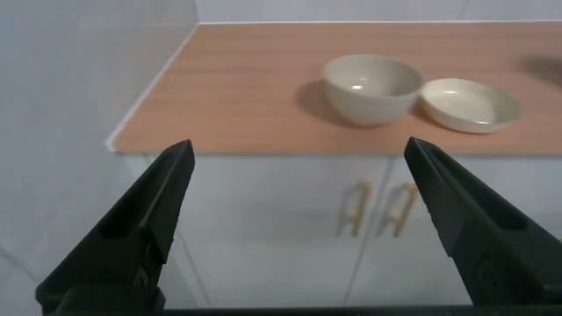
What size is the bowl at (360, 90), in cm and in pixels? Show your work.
Physical span ~ 14.3 cm
Endpoints: (326, 90), (420, 90)
Span in the image = 420 - 326 = 94 px
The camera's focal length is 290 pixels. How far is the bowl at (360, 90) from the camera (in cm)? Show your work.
Distance = focal length * physical span / span in the image = 290 * 14.3 / 94 = 44.1 cm
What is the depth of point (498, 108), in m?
0.46
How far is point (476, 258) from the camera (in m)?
0.08
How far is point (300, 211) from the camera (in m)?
0.52
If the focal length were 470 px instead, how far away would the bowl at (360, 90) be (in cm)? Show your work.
Distance = focal length * physical span / span in the image = 470 * 14.3 / 94 = 71.5 cm
